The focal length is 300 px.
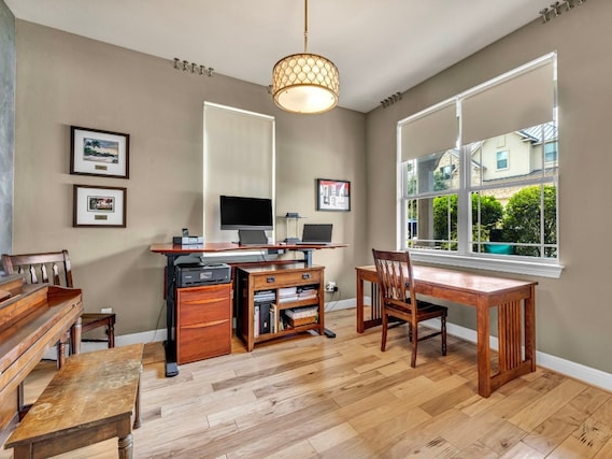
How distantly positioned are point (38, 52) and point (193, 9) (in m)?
1.39

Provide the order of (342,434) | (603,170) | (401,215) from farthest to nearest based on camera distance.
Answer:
(401,215) → (603,170) → (342,434)

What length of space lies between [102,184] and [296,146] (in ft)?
6.68

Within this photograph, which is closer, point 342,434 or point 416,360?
point 342,434

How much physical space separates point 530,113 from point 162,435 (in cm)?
340

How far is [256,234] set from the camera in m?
3.08

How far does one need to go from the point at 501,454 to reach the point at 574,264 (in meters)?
1.50

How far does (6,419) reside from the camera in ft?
5.65

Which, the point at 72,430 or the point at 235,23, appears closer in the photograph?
the point at 72,430

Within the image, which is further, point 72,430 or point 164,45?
point 164,45

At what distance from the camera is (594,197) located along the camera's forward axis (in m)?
2.02

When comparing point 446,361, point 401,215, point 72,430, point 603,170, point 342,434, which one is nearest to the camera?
point 72,430

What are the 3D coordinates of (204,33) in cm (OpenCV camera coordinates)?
(-86, -168, 261)

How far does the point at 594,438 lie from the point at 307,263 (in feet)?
7.89

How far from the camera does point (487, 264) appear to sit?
2673 millimetres

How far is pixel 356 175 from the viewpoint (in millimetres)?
4199

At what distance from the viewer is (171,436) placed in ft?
5.42

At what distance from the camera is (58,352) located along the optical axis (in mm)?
2163

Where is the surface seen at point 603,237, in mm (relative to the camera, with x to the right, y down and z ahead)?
(2079, 52, 1978)

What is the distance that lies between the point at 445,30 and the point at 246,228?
249 centimetres

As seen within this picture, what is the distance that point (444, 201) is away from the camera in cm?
322

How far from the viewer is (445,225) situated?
3.22m

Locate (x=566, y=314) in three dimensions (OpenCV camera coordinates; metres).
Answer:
(1.98, 0.65, 2.17)
